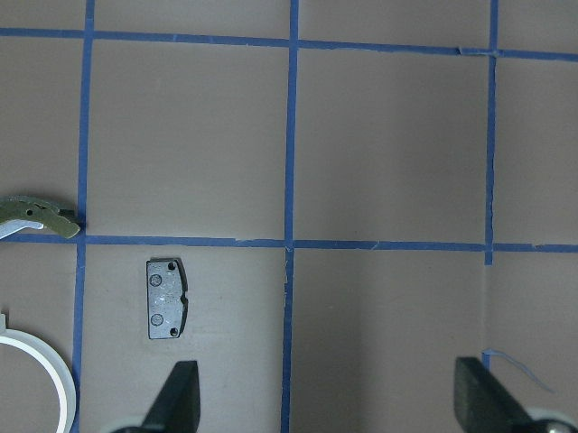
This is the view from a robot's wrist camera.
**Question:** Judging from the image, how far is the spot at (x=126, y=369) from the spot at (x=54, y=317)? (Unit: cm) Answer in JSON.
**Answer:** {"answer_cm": 10.2}

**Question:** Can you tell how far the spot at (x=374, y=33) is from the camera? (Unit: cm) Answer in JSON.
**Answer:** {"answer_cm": 50.4}

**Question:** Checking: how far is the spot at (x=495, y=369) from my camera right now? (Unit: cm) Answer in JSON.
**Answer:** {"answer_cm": 50.4}

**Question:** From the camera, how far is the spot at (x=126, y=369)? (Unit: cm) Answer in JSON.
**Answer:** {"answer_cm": 48.1}

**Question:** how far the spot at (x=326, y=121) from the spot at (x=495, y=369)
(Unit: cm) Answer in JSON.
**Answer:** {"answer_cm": 36.1}

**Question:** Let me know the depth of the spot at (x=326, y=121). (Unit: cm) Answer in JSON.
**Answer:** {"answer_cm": 49.9}

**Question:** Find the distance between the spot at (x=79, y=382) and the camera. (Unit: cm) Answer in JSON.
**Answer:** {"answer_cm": 47.8}

